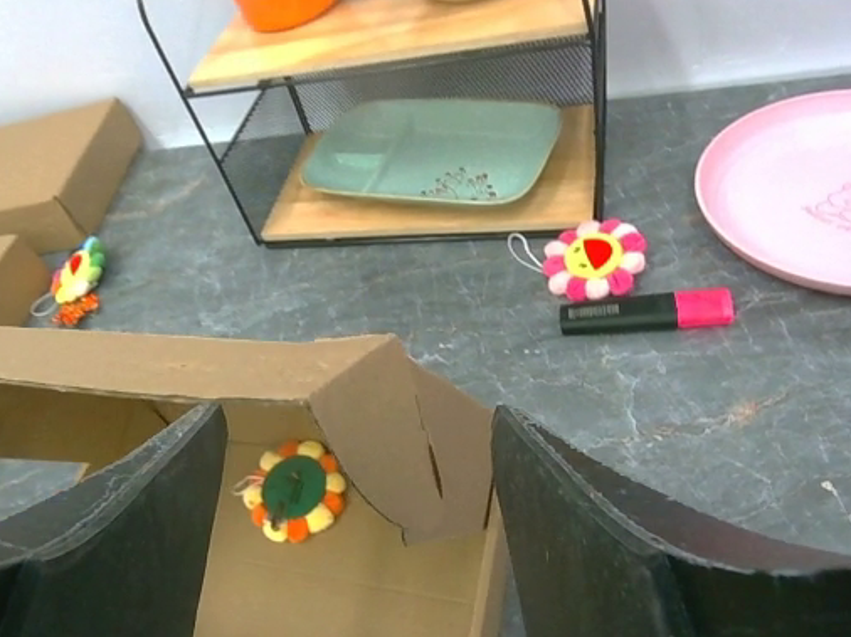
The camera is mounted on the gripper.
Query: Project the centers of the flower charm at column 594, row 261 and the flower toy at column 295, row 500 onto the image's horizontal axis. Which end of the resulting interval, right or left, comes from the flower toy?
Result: left
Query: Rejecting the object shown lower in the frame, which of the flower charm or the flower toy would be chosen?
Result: the flower charm
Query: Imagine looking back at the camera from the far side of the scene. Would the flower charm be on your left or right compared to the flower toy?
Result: left
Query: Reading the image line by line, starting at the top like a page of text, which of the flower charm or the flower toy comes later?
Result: the flower toy
